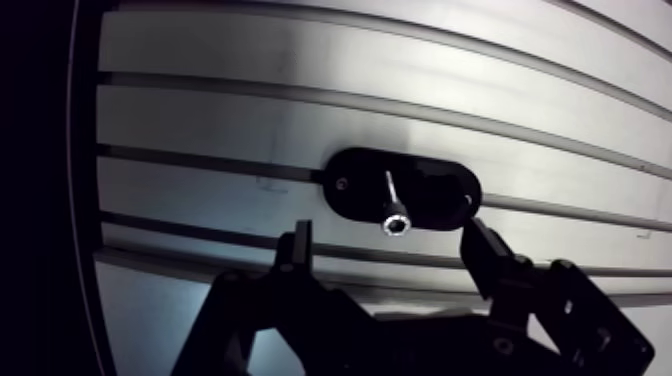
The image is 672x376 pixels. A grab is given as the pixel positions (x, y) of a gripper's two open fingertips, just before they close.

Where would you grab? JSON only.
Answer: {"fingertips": [[382, 250], [400, 148]]}

